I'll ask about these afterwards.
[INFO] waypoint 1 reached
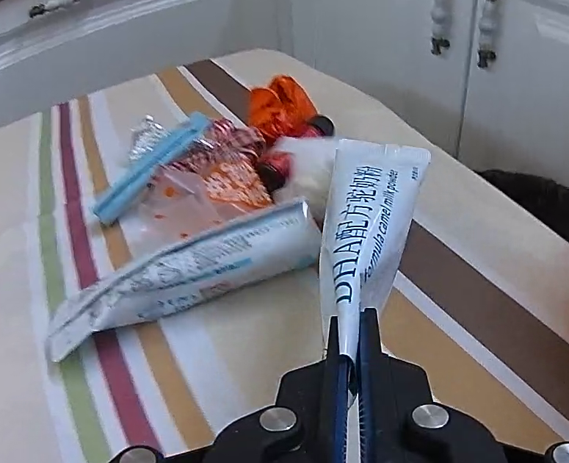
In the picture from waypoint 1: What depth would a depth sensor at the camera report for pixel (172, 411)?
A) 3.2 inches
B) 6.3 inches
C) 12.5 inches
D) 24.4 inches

B) 6.3 inches

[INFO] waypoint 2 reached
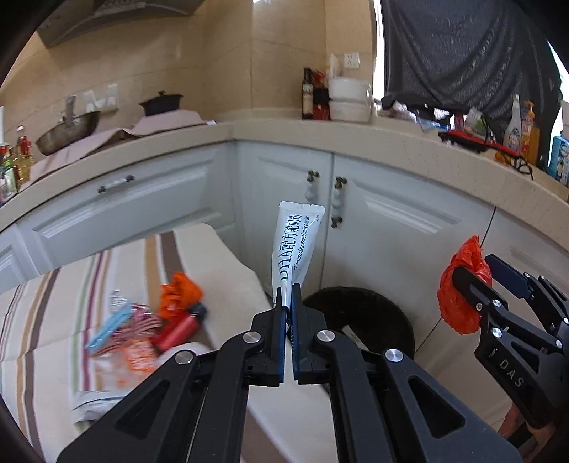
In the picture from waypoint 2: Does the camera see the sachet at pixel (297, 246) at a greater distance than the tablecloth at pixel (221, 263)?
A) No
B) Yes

A) No

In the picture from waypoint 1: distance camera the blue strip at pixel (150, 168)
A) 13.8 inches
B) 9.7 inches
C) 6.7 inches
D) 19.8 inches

B) 9.7 inches

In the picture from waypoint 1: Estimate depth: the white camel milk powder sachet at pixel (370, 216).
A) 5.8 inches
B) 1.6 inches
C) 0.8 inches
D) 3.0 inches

A) 5.8 inches

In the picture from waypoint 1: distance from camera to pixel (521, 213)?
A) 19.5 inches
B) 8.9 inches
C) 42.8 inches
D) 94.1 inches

B) 8.9 inches

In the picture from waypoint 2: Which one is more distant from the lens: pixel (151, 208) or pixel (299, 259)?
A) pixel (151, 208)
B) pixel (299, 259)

A) pixel (151, 208)

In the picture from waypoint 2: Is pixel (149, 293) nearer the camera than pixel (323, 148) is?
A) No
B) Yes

B) Yes

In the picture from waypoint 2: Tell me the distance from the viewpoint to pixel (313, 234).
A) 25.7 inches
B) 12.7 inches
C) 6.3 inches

C) 6.3 inches

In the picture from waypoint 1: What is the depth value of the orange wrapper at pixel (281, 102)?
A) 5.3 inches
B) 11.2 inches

B) 11.2 inches

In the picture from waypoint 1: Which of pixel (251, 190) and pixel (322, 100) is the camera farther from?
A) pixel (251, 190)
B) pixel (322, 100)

B) pixel (322, 100)

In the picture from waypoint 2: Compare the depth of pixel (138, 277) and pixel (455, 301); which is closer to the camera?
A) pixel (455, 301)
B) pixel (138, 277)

A) pixel (455, 301)

